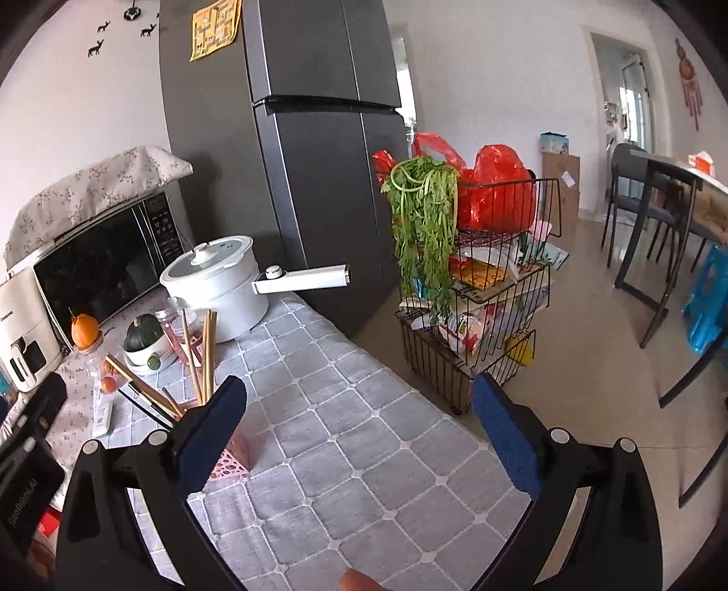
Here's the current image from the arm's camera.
the surface at (457,454)-the surface at (370,238) closer to camera: the surface at (457,454)
distance camera to the surface at (330,119): 0.700 metres
greater camera distance (the surface at (569,181), the surface at (419,454)): the surface at (569,181)
the surface at (490,123) z distance from camera: 1.967 metres
depth to the surface at (333,487): 0.289 metres
